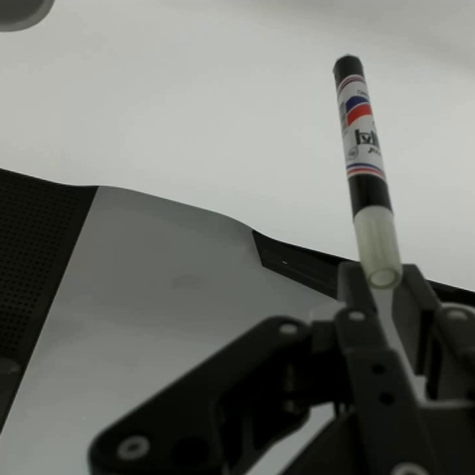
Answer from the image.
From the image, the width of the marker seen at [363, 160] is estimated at 1.4 centimetres.
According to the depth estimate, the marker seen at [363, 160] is 18.9 centimetres from the camera.
